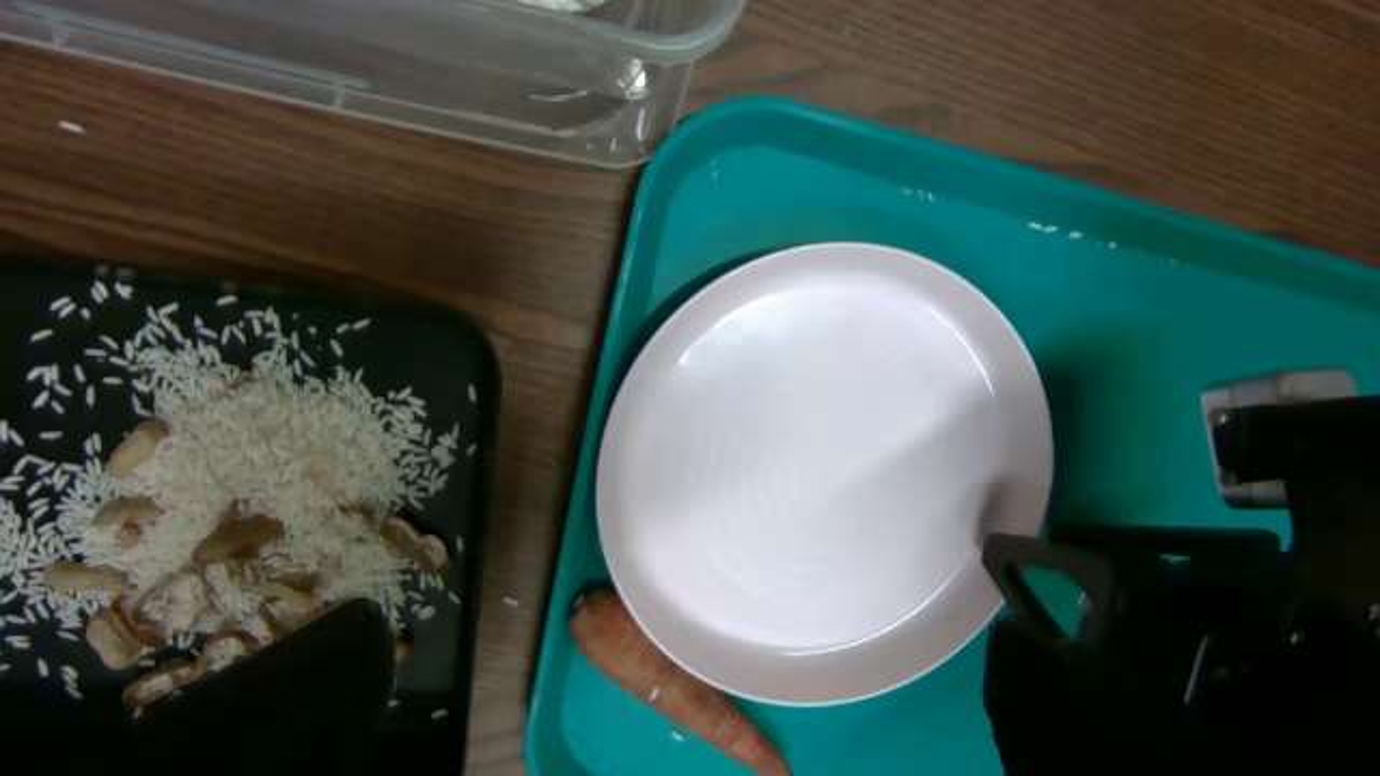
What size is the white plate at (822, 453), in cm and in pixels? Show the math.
Real span ≈ 18.6 cm
Edge pixels: (717, 684), (928, 261)
Apparent span = √((928 − 717)² + (684 − 261)²) = 473 px
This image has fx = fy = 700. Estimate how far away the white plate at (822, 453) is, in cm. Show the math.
Depth = focal length × real span / apparent span = 700 × 18.6 / 473 = 27.5 cm
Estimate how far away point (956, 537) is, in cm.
30.3
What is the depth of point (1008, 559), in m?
0.282
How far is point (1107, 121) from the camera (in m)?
0.295
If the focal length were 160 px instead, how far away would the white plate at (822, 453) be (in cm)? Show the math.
Depth = focal length × real span / apparent span = 160 × 18.6 / 473 = 6.3 cm
